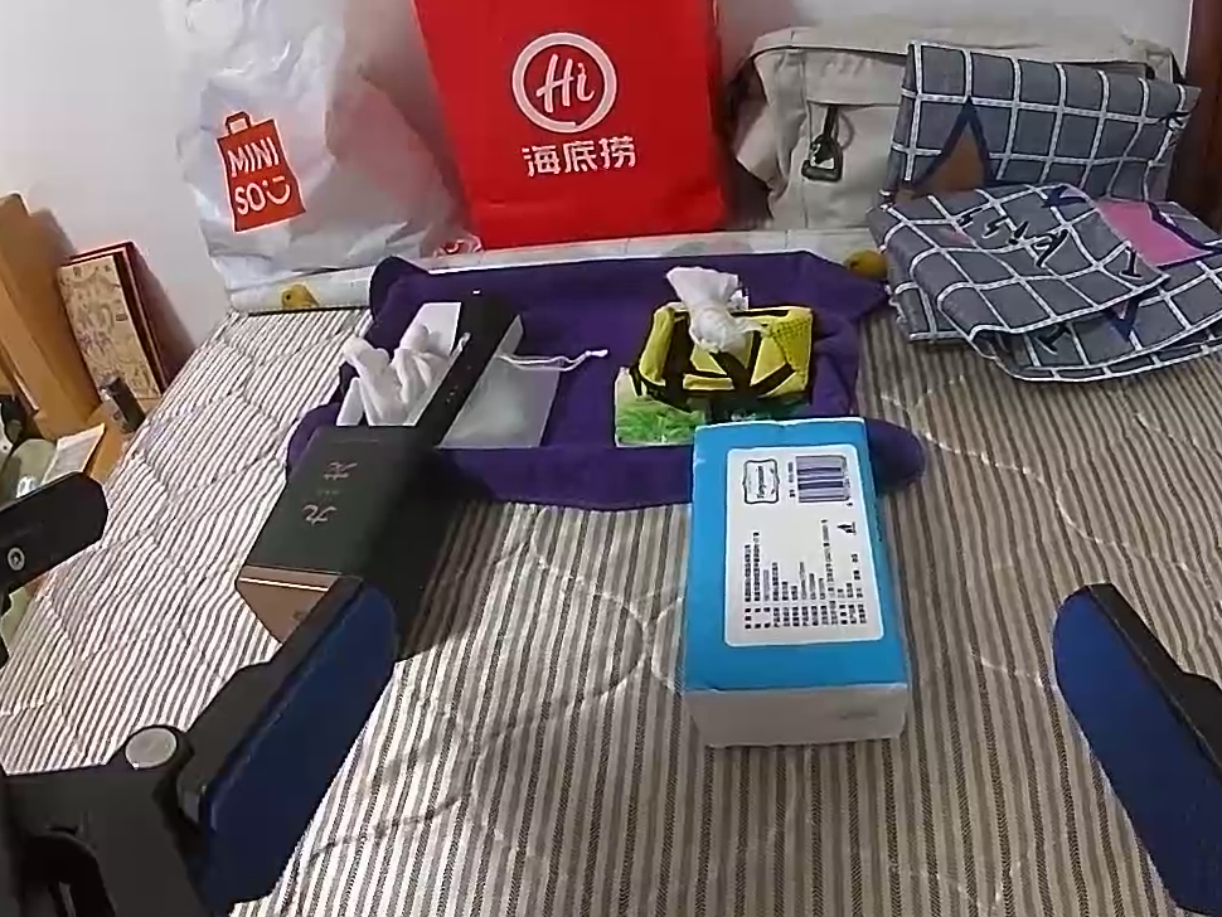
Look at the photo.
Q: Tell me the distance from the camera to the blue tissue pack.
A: 32 centimetres
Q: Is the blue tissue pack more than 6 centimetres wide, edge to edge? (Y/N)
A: Y
